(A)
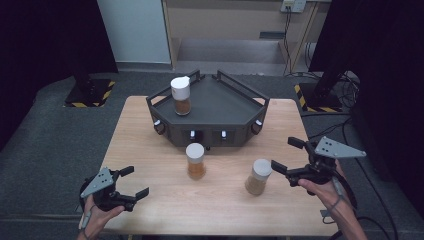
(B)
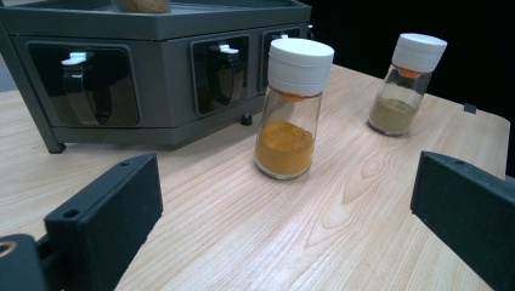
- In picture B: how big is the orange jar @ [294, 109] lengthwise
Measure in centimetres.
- 14.7 cm
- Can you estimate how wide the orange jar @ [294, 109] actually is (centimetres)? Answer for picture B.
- 5.8 cm
